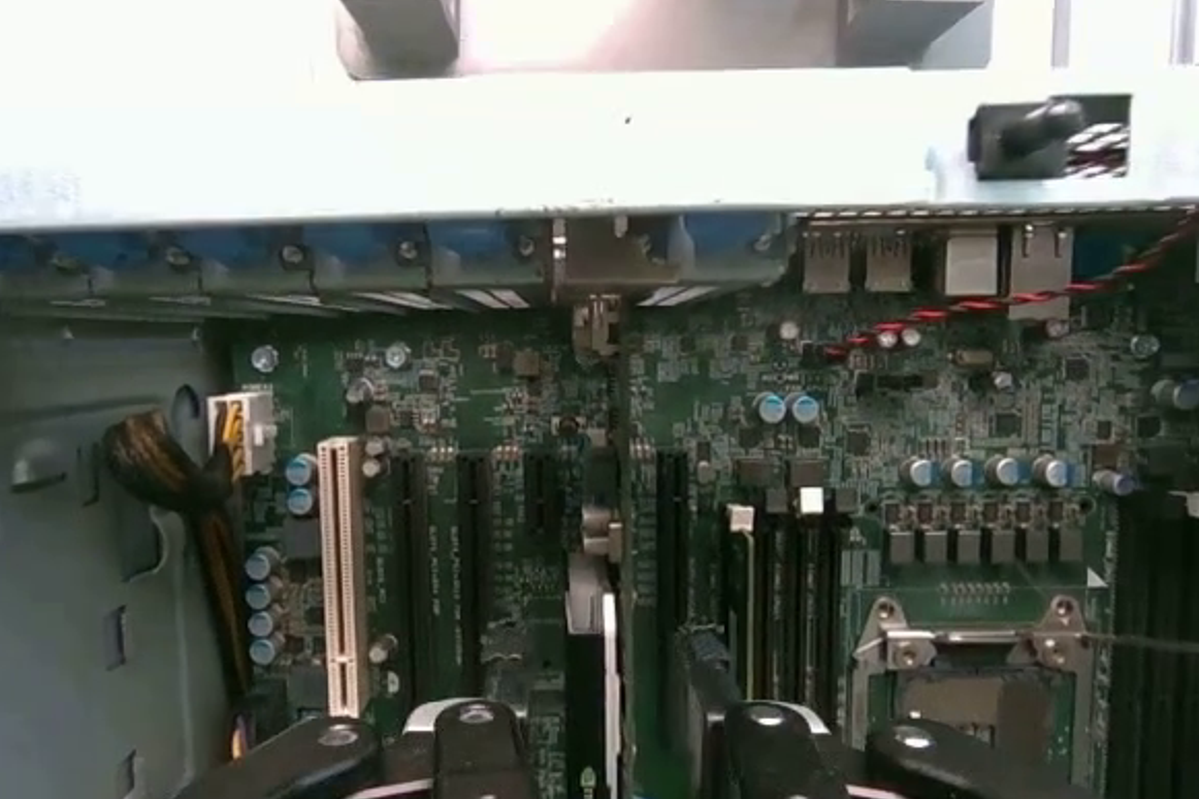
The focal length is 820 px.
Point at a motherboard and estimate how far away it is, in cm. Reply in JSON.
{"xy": [832, 488], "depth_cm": 24.1}
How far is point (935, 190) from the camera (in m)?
0.099
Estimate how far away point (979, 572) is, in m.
0.254
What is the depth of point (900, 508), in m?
0.252
